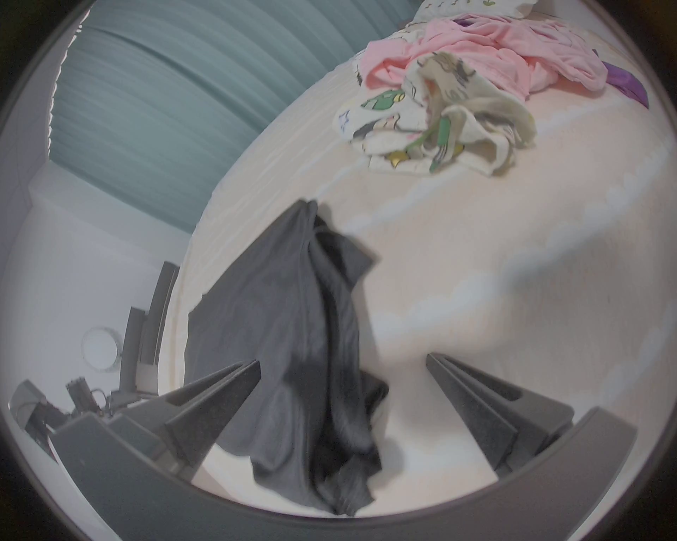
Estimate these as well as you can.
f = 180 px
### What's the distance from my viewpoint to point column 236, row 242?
302 mm

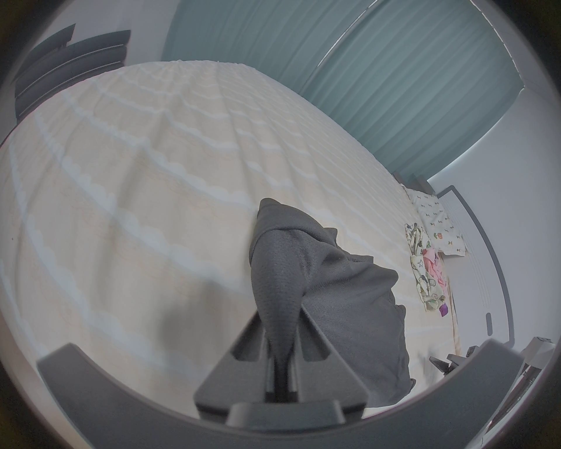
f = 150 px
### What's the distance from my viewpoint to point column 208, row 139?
191 mm

